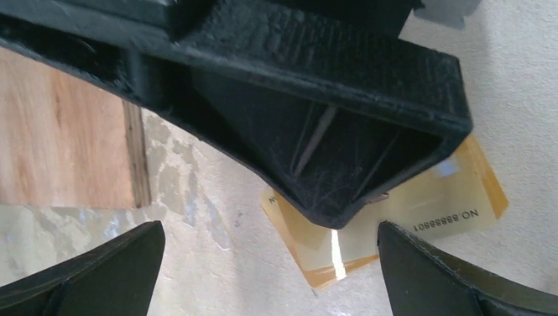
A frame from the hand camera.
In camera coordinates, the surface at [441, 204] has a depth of 140 millimeters.
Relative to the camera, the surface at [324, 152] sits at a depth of 93 millimeters.
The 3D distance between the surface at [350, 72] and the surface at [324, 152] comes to 33 millimeters.
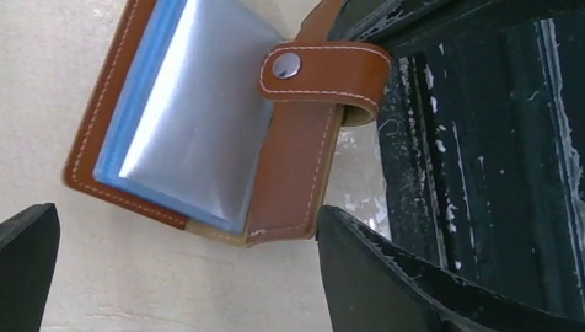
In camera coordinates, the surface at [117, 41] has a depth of 193 millimeters.
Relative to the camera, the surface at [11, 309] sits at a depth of 107 millimeters.
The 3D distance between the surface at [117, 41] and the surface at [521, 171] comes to 205 millimeters.
